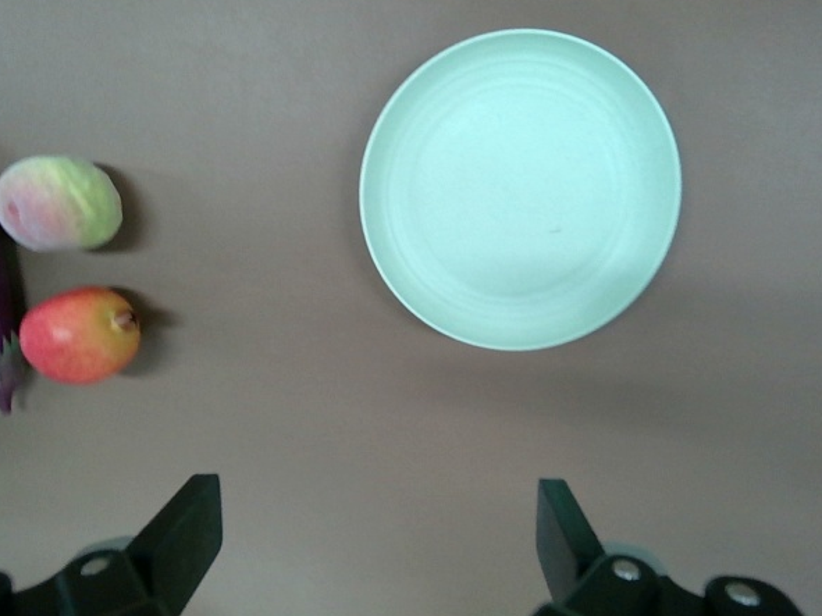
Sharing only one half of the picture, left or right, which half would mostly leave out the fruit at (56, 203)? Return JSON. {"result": "right"}
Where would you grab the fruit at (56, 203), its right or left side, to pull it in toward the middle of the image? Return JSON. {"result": "right"}
